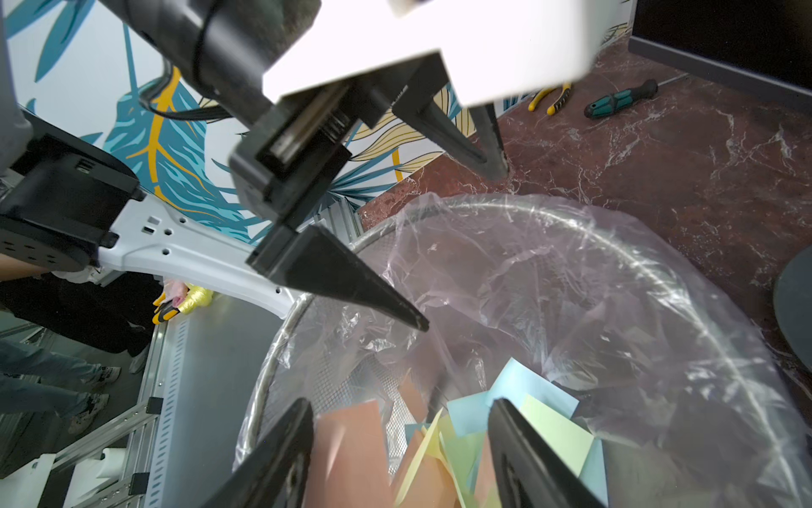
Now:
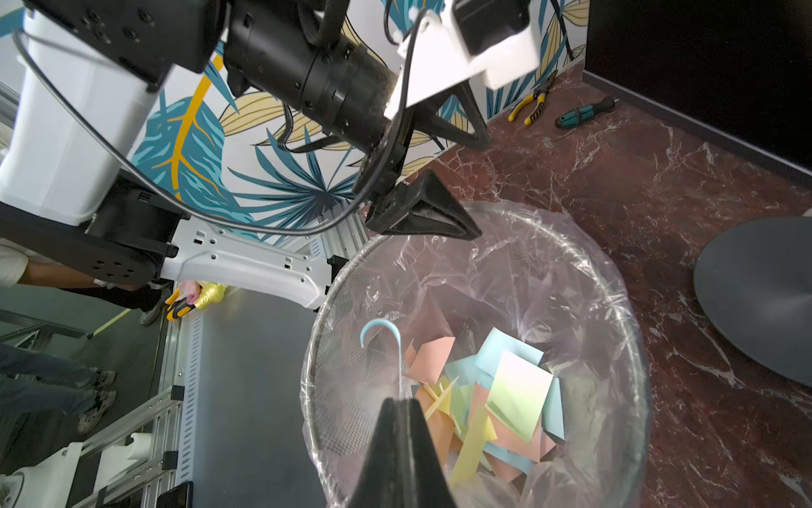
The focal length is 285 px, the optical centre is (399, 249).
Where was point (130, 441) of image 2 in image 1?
[102, 456]
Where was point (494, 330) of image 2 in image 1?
[511, 362]
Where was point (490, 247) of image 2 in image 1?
[510, 259]
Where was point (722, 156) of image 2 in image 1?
[804, 149]
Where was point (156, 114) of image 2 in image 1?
[127, 96]
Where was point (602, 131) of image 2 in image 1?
[642, 120]
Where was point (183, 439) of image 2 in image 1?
[156, 459]
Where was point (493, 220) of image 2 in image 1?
[517, 222]
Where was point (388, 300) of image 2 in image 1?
[372, 325]
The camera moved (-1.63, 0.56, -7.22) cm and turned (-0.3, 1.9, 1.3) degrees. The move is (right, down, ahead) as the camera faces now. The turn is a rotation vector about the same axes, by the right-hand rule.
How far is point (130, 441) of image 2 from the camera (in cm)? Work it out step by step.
In image 1: (102, 456)
Lens distortion: small, but non-square pixels can throw off triangulation
Depth ≈ 64.7 cm
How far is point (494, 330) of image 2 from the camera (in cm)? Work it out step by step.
In image 1: (511, 362)
Lens distortion: small
Without the rotation = (511, 362) rotated by (0.3, -1.9, -1.3) degrees = (502, 356)
Disparity in y = 356 − 330 = 26 px
Pixels from centre = 356 − 249 = 107 px
Depth = (focal length × move down − pixels from centre × move ahead) ÷ disparity = (285 × 0.56 − 107 × (-7.22)) ÷ 26 = (159.6 − (-772.54)) ÷ 26 = 932.14 ÷ 26 = 35.9 cm
